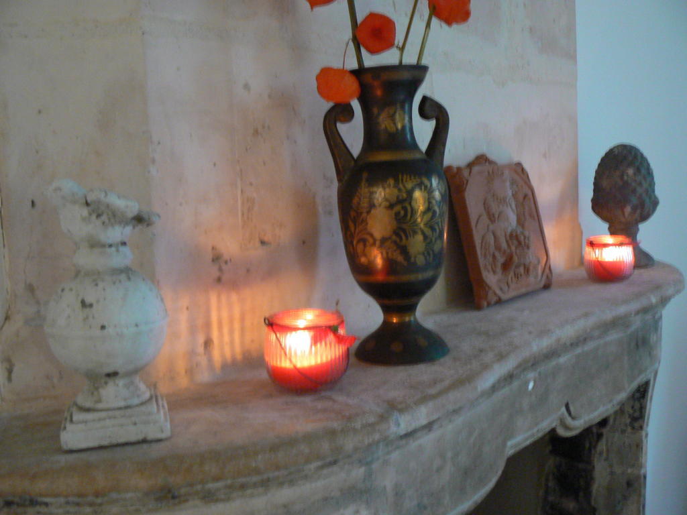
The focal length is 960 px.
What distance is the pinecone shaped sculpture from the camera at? 145.6 cm
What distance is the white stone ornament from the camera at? 83.1 cm
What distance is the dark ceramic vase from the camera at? 99.5 cm
